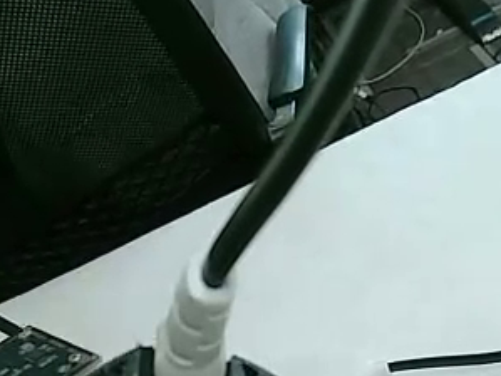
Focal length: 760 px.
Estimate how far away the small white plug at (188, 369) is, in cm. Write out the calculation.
Physical span ≈ 1.2 cm
Opposite edges: (155, 366), (225, 373)
Apparent span = √((225 − 155)² + (373 − 366)²) = 70 px
Depth = focal length × physical span / apparent span = 760 × 1.2 / 70 = 13.0 cm
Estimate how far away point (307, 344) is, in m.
0.349
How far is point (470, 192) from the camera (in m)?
0.364
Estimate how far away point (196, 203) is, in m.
0.669
